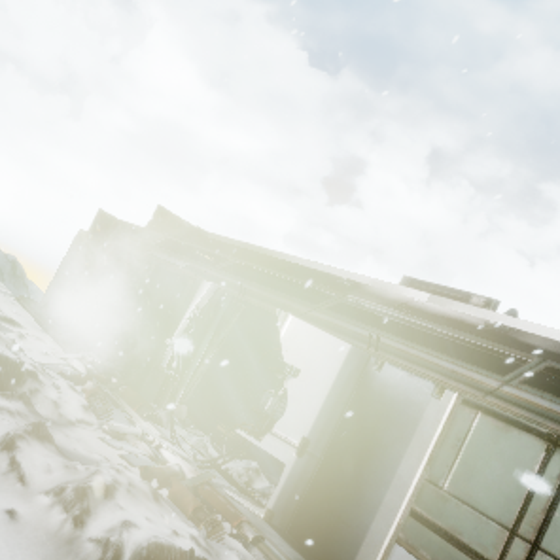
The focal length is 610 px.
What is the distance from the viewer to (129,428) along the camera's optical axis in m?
9.45

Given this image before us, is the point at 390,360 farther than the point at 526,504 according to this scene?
Yes

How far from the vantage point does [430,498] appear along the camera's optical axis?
7.38 metres

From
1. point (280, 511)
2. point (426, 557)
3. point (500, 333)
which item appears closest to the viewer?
point (426, 557)

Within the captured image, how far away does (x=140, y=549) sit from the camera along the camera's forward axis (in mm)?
5628

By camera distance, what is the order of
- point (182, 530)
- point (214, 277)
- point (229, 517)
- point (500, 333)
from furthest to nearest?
point (214, 277), point (500, 333), point (229, 517), point (182, 530)

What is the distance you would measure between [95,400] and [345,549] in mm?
4544

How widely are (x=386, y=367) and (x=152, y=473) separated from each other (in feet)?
11.3

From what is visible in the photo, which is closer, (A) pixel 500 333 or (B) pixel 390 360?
(B) pixel 390 360

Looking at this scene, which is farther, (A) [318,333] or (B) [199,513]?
(A) [318,333]

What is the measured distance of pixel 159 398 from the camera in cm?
1109

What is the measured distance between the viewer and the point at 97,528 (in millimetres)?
5841

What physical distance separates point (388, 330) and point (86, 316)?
7770mm

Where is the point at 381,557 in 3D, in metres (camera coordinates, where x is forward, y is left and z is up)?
(7.64, -1.11, -3.25)

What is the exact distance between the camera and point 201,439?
10738mm

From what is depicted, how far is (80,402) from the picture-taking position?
32.9 feet

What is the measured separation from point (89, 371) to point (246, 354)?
1149 cm

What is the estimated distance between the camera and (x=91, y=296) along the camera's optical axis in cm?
1593

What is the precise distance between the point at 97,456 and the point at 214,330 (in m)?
4.00

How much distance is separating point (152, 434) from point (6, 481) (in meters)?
3.49

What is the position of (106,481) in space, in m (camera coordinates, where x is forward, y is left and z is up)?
(6.31, 1.85, -2.13)

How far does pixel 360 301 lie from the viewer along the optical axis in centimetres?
1090

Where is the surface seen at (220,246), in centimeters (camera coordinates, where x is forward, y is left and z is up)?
(1744, 181, 96)
